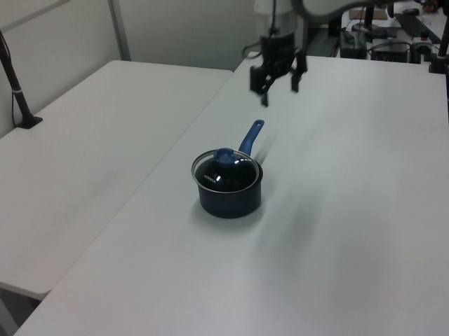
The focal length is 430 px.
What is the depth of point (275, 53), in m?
0.910
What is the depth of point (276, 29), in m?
0.868
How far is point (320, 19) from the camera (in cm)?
77.1
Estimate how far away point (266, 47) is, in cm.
91.3
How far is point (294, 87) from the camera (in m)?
1.030
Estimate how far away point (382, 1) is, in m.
0.744
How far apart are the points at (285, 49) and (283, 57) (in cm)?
1.7
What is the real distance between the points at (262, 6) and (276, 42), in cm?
7.9
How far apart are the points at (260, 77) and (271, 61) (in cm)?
4.2
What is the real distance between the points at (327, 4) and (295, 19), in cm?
14.2
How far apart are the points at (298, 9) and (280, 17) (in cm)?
8.8
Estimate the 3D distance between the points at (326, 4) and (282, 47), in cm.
17.3
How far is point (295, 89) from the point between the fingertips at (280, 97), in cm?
4.4
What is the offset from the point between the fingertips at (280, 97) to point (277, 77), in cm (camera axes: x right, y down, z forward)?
-1.3, -3.7, -5.3
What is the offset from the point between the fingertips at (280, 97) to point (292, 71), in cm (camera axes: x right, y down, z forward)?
2.1, -5.2, -4.4
